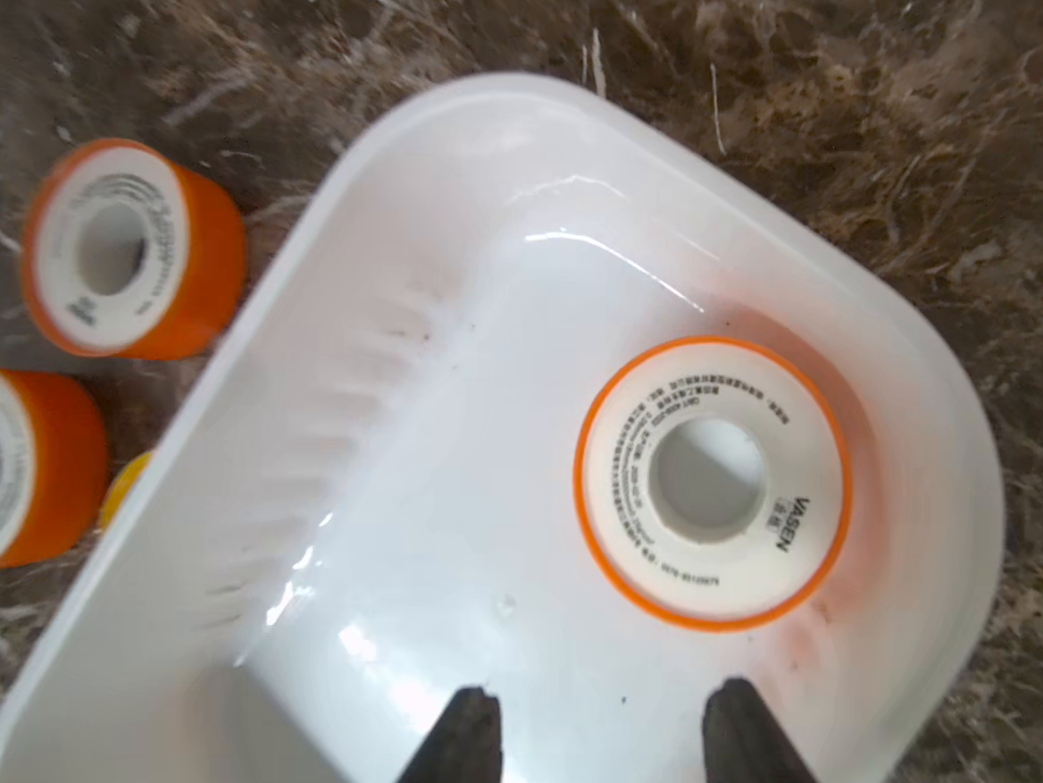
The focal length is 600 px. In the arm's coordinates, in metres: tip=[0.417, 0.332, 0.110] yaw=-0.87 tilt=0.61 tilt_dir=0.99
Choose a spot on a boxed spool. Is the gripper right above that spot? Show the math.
Boxed spool: at (713, 488)
Where the gripper would land: (652, 610)
Error right in the picture ≈ 0.016 m
Error up in the picture ≈ 0.030 m
Picture right, in the arm's axes = (cos(yaw), sin(yaw)) = (cos(-0.87), sin(-0.87)) = (0.645, -0.764)
Picture up, in the arm's axes = (-sin(yaw), cos(yaw)) = (0.764, 0.645)
Move = error right * picture right + error up * picture up = 0.016 * (0.645, -0.764) + 0.030 * (0.764, 0.645) = (0.033, 0.007) m
Goal = tip + move = (0.417, 0.332) + (0.033, 0.007) = (0.450, 0.339) m
Distance to move = sqrt(0.033^2 + 0.007^2) = 0.034 m
Lined up (within 0.02 m)? 0.034 >= 0.02, so no
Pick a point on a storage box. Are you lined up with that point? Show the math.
Storage box: at (955, 434)
Where the gripper would land: (652, 610)
Error right in the picture ≈ 0.062 m
Error up in the picture ≈ 0.042 m
Picture right, in the arm's axes = (cos(yaw), sin(yaw)) = (cos(-0.87), sin(-0.87)) = (0.645, -0.764)
Picture up, in the arm's axes = (-sin(yaw), cos(yaw)) = (0.764, 0.645)
Move = error right * picture right + error up * picture up = 0.062 * (0.645, -0.764) + 0.042 * (0.764, 0.645) = (0.072, -0.020) m
Goal = tip + move = (0.417, 0.332) + (0.072, -0.020) = (0.489, 0.312) m
Distance to move = sqrt(0.072^2 + (-0.020)^2) = 0.075 m
Lined up (within 0.02 m)? 0.075 >= 0.02, so no
